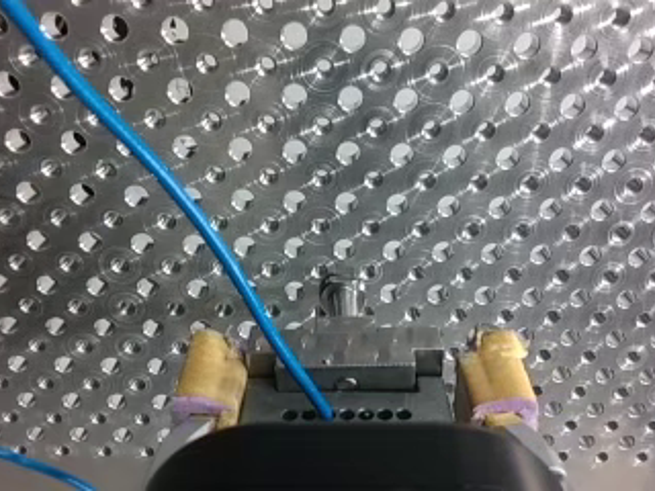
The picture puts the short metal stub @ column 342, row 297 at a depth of 24.2 centimeters.
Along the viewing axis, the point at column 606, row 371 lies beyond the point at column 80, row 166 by 4.1 centimeters.
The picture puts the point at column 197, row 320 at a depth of 26.1 centimeters.
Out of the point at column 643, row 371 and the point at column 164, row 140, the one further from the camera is the point at column 643, row 371.
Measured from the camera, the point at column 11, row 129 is 22.6 centimeters away.
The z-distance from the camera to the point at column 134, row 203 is 23.9 centimeters.
